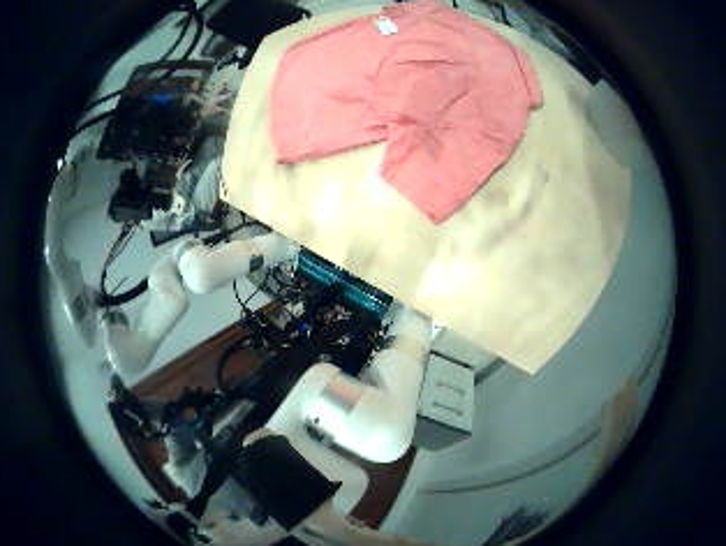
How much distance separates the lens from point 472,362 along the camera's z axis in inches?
43.71

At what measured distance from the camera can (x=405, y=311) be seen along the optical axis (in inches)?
15.58

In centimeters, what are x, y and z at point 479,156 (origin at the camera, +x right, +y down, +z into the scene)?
(19.3, -18.9, 21.8)

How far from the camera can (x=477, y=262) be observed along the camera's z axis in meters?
0.287

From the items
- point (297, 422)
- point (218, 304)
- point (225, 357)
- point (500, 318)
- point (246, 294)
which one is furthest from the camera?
point (246, 294)

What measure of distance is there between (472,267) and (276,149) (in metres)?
0.549

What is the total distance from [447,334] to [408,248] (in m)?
1.066

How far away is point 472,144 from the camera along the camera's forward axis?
0.217m

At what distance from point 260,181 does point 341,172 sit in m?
0.301

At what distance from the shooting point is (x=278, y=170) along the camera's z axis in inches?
15.95

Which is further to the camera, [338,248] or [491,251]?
[338,248]

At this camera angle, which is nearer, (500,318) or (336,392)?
(336,392)

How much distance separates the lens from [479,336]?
327 mm

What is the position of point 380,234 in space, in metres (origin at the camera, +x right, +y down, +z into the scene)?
(0.036, -0.078, 0.354)

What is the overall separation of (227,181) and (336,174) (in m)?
0.540

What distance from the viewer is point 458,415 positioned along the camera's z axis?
2.523ft

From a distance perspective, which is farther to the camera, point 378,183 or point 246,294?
point 246,294

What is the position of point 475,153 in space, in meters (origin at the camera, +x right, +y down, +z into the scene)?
(0.187, -0.194, 0.221)

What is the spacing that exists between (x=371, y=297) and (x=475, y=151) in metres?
0.403

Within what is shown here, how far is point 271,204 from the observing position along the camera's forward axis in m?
0.458

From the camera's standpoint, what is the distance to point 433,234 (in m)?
0.307

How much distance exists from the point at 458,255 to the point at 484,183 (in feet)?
0.441

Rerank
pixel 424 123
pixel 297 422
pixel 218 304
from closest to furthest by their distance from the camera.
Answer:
pixel 297 422, pixel 424 123, pixel 218 304
